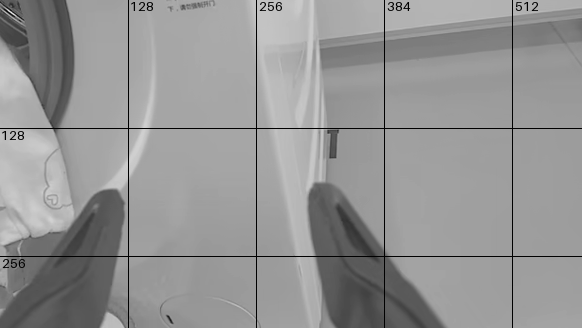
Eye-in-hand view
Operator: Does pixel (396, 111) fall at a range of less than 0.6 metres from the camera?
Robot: No.
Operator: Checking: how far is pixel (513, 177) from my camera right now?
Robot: Around 0.759 metres.
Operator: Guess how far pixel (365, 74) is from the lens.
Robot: 1.060 metres from the camera.
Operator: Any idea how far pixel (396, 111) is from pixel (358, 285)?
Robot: My estimate is 0.876 metres.
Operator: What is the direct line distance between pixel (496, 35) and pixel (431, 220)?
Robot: About 0.584 metres.
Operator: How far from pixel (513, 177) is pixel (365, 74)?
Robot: I get 0.409 metres.
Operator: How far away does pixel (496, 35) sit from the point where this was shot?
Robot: I'd say 1.103 metres.
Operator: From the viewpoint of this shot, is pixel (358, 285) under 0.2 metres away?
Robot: Yes.
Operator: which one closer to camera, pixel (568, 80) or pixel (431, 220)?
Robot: It's pixel (431, 220).
